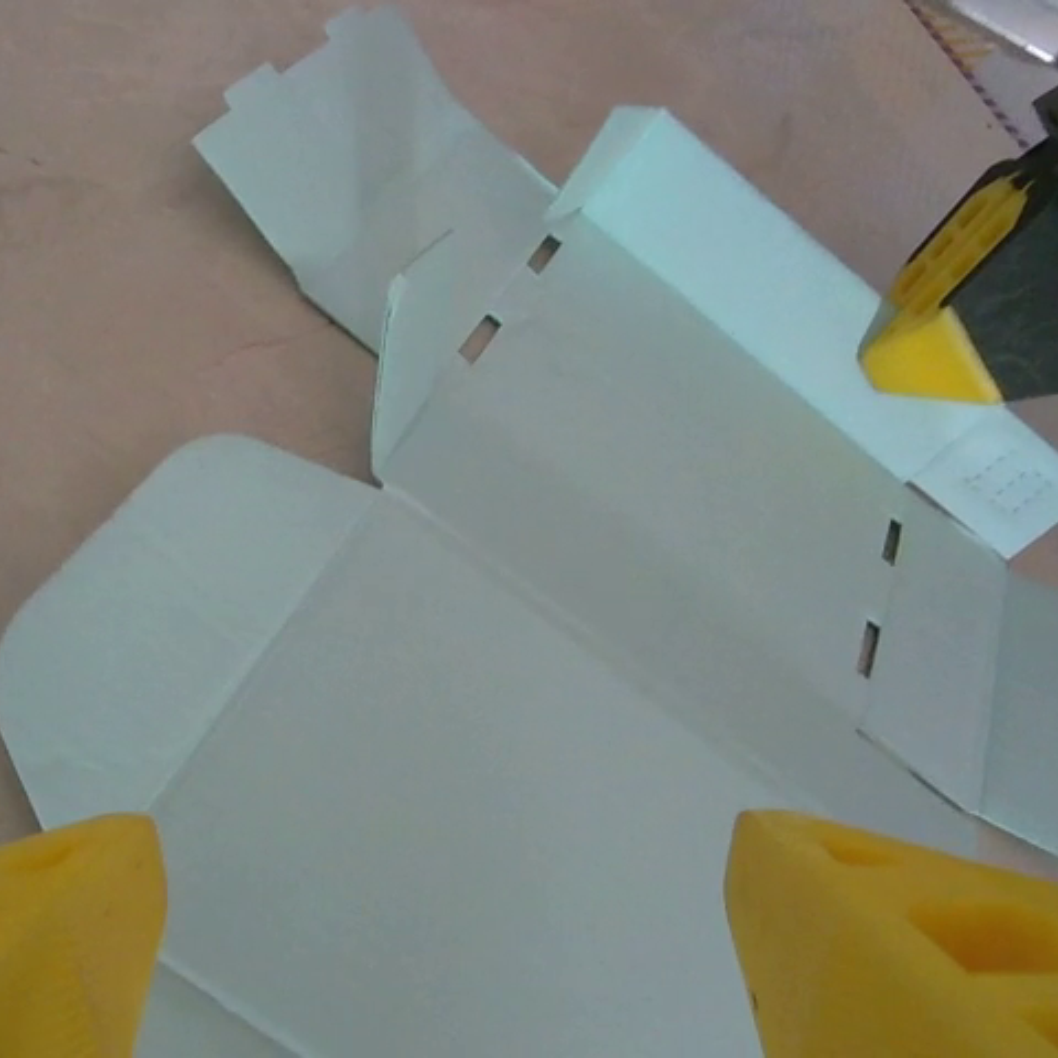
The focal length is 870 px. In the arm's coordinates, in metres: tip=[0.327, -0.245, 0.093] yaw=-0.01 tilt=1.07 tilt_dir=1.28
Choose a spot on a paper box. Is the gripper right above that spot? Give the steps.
Paper box: pixel (494, 728)
Where the gripper would land: (252, 937)
Gap right in the picture ≈ 0.049 m
Gap up in the picture ≈ 0.043 m
Picture right, in the arm's axes = (cos(yaw), sin(yaw)) = (cos(-0.01), sin(-0.01)) = (1.000, -0.010)
Picture up, in the arm's axes = (-sin(yaw), cos(yaw)) = (0.010, 1.000)
Move = gap right × picture right + gap up × picture up = 0.049 × (1.000, -0.010) + 0.043 × (0.010, 1.000) = (0.049, 0.043) m
New position = tip + move = (0.327, -0.245) + (0.049, 0.043) = (0.376, -0.202) m
Length of the move = √(0.049² + 0.043²) = 0.065 m
Lined up (within 0.02 m)? 0.065 ≥ 0.02, so no
